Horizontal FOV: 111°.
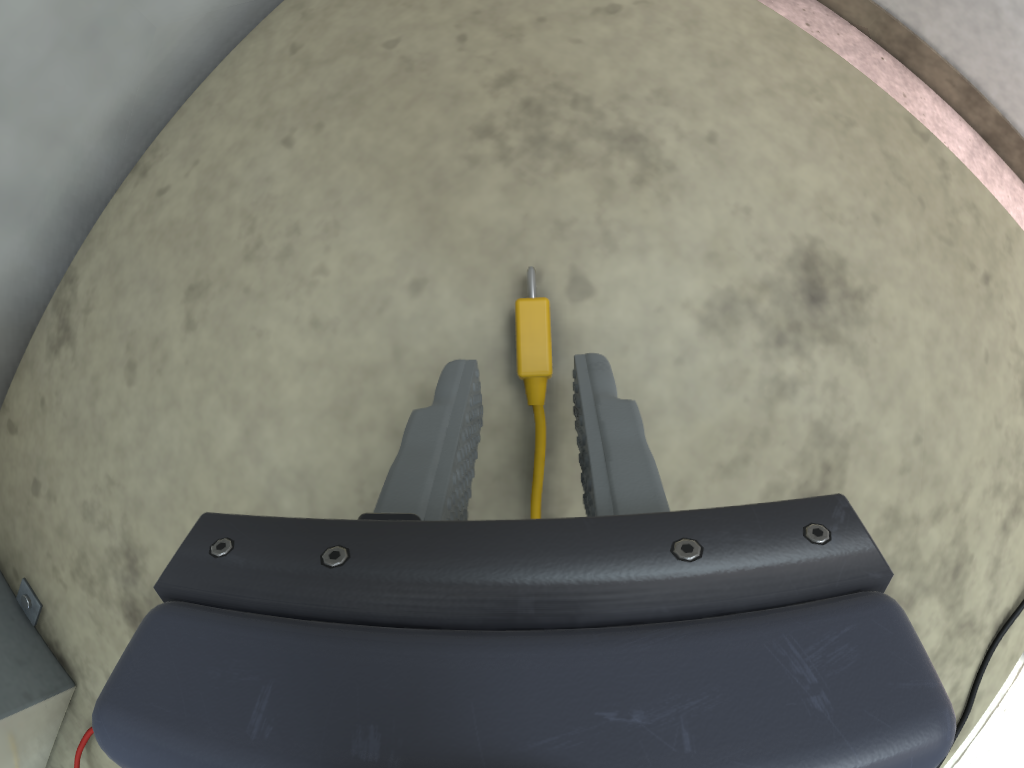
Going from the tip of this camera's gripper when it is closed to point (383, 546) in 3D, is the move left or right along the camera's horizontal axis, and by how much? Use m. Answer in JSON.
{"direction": "left", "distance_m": 0.024}

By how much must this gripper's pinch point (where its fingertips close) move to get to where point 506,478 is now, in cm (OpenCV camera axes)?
(-0.7, 3.6, 3.7)

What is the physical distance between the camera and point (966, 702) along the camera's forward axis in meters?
0.169

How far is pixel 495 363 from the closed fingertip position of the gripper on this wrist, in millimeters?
44

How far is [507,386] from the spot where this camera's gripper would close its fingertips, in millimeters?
41

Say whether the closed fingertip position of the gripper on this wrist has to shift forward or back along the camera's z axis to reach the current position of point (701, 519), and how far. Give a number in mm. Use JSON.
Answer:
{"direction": "back", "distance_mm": 91}

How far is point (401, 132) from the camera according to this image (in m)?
0.219

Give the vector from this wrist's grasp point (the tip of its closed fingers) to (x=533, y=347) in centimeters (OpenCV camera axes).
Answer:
(0.3, -1.4, 2.8)

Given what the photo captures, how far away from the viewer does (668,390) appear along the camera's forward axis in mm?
199

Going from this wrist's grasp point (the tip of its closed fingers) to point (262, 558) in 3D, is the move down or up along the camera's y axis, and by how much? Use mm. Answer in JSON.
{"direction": "down", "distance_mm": 26}

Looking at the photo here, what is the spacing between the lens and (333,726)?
46 millimetres

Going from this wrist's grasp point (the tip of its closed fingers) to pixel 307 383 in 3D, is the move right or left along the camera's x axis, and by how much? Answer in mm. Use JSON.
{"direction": "left", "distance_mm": 91}

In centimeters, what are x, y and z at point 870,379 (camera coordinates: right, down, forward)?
(15.6, -0.2, 19.3)

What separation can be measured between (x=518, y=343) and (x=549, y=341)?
0.011 m

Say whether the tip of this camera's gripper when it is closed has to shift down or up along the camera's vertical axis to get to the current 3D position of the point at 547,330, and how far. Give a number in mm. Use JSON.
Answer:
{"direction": "up", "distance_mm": 20}

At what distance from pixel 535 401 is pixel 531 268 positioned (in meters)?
0.051

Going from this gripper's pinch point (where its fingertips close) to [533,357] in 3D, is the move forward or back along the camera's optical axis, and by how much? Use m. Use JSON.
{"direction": "forward", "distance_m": 0.027}

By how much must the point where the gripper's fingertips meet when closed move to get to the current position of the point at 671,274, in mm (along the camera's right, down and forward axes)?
(60, -45, 40)

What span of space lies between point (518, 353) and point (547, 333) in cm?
1.3

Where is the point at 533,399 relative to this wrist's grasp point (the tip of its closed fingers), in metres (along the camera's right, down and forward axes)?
(0.003, 0.005, 0.029)
